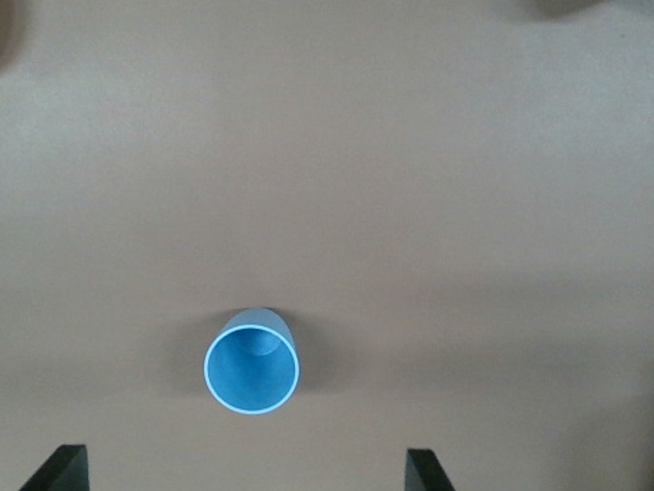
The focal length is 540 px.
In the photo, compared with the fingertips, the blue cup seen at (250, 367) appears higher.
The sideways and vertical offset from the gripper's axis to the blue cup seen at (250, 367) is 2 cm to the left and 8 cm down.
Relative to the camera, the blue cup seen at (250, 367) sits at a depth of 53 cm.
